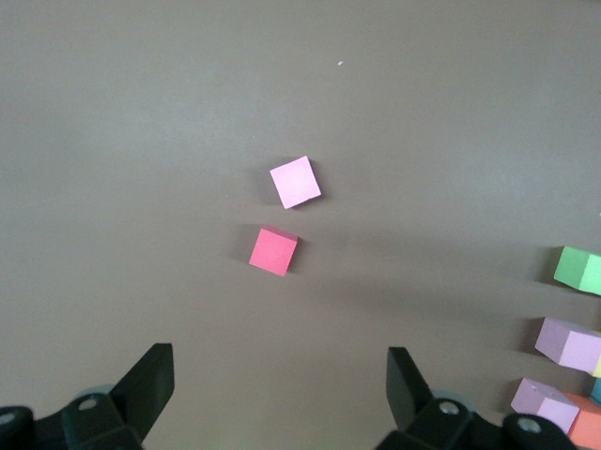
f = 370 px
<question>How far do you reckon the purple block seen at (539, 398) is from the green block seen at (578, 267)? Roughly is fine.</question>
<answer>About 23 centimeters.</answer>
<question>How far away does the green block seen at (578, 267) sit from the point where this was shot? Roughly is fine.</question>
<answer>About 57 centimeters.</answer>
<question>how wide is the pink block seen at (295, 180), more than 14 centimeters? (Y/N)</question>
<answer>N.</answer>
